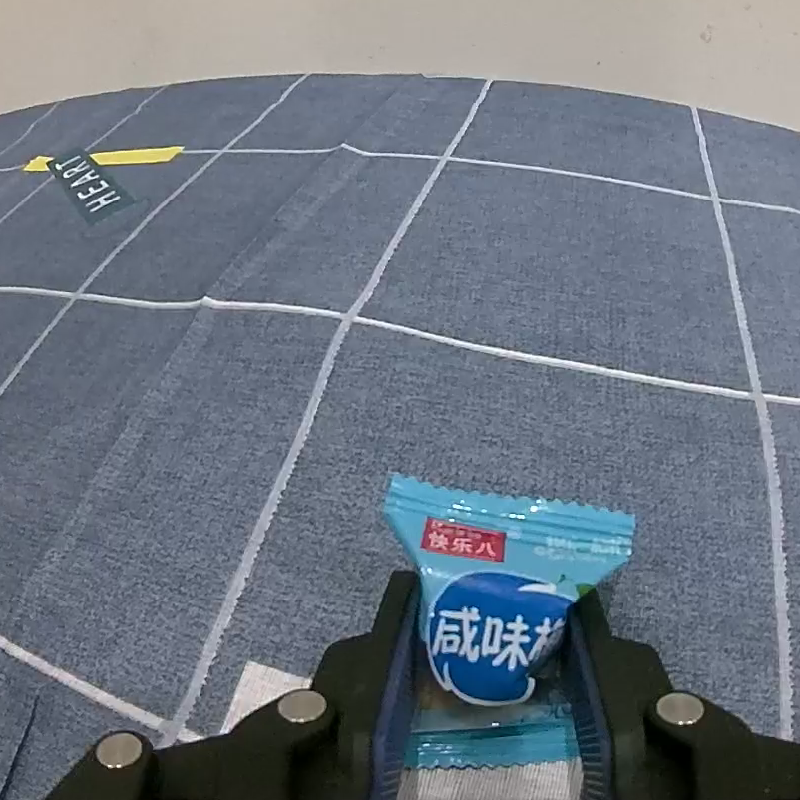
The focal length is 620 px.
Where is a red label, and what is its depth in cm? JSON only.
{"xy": [452, 539], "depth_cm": 10.6}
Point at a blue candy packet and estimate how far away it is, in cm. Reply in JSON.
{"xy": [502, 566], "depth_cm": 10.3}
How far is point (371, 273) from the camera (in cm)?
20.6
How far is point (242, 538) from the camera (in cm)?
13.9
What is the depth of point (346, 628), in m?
0.125
